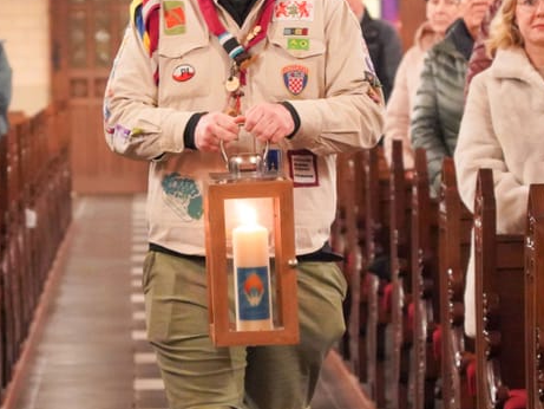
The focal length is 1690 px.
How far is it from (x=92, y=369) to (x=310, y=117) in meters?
4.44

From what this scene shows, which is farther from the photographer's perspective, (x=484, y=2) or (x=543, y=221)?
(x=484, y=2)

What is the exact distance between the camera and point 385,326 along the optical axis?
7.05 meters

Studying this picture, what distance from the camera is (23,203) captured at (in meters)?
8.63

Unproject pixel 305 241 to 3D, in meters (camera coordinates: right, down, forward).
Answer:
(0.07, 0.08, 3.57)

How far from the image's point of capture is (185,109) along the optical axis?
3579mm

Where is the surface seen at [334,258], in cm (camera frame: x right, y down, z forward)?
(13, 12, 367)

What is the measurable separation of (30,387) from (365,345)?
147cm

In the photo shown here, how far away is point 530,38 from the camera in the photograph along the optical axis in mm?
4818

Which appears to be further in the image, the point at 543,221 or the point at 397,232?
the point at 397,232

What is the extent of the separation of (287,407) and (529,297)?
0.64 meters

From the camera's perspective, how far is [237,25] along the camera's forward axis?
11.8 feet

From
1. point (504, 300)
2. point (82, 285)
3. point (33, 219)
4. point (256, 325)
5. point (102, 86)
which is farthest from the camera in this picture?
point (102, 86)

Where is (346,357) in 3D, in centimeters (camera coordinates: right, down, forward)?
(34, 70, 778)

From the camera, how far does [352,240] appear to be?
296 inches

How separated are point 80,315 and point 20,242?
1.15 metres

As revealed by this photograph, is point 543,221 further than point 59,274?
No

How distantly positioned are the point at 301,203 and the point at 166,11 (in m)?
0.50

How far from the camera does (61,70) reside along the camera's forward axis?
16.9 meters

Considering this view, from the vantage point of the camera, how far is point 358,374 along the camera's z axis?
290 inches

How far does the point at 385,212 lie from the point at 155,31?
143 inches

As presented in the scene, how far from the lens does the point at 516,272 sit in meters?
4.41

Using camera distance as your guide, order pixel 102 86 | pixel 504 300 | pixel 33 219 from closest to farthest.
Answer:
1. pixel 504 300
2. pixel 33 219
3. pixel 102 86
